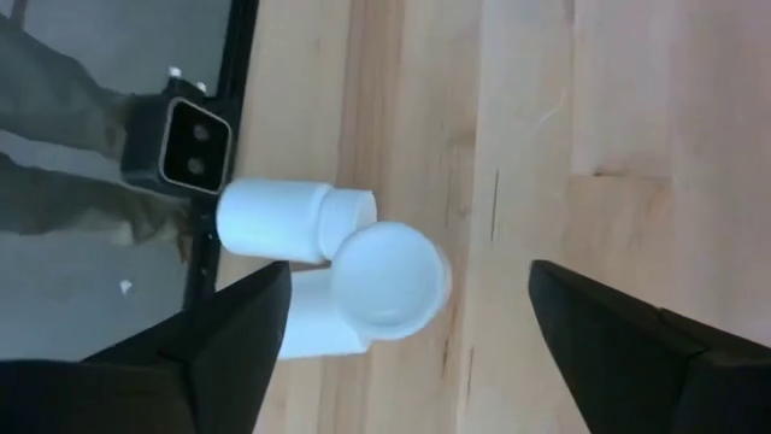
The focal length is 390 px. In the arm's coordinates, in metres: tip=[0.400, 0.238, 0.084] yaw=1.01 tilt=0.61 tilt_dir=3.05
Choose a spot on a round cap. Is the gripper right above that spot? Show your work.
Round cap: at (392, 275)
Where the gripper would land: (434, 282)
Error right in the image ≈ -0.015 m
Error up in the image ≈ 0.003 m
Image right, in the arm's axes = (cos(yaw), sin(yaw)) = (cos(1.01), sin(1.01)) = (0.532, 0.847)
Image up, in the arm's axes = (-sin(yaw), cos(yaw)) = (-0.847, 0.532)
Move = error right × image right + error up × image up = -0.015 × (0.532, 0.847) + 0.003 × (-0.847, 0.532) = (-0.011, -0.011) m
Goal = tip + move = (0.400, 0.238) + (-0.011, -0.011) = (0.389, 0.227) m
Length of the move = √((-0.011)² + (-0.011)²) = 0.016 m
Lined up (within 0.02 m)? 0.016 < 0.02, so yes
